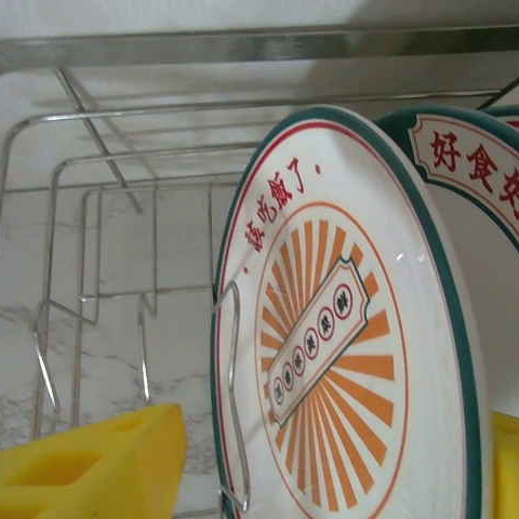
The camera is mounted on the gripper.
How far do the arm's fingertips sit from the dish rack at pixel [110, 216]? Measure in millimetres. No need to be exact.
About 222 mm
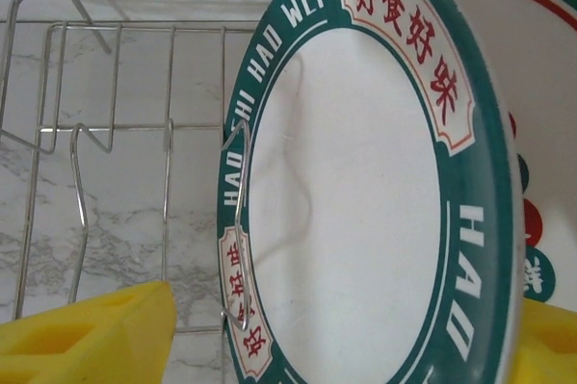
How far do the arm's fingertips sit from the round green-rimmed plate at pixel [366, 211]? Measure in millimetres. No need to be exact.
About 40 mm
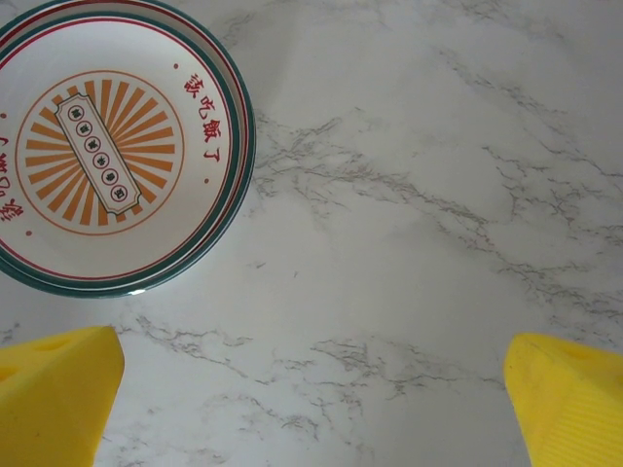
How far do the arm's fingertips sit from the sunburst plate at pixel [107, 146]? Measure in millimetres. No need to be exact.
About 229 mm
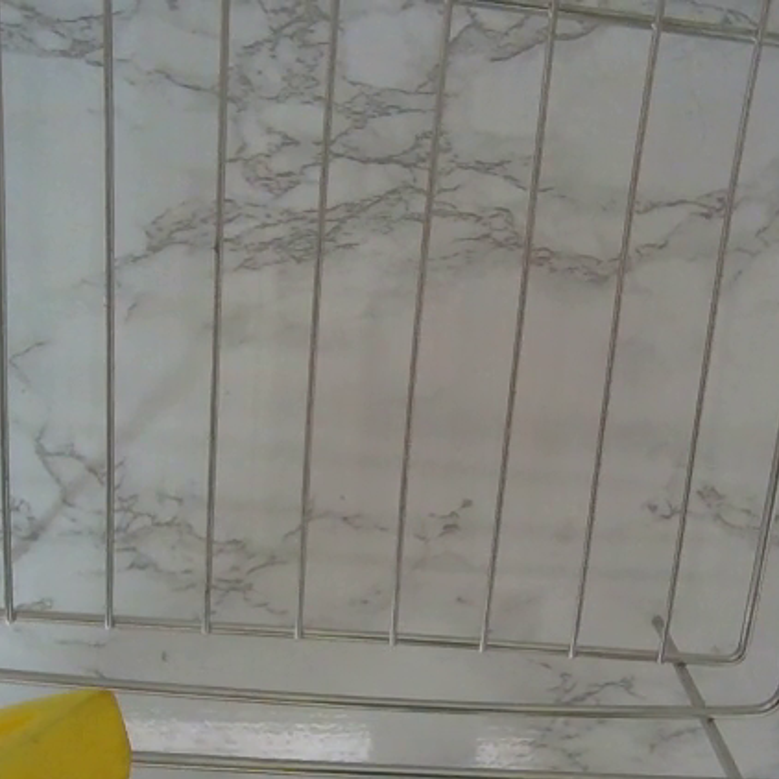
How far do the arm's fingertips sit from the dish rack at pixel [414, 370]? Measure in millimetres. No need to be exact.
About 150 mm
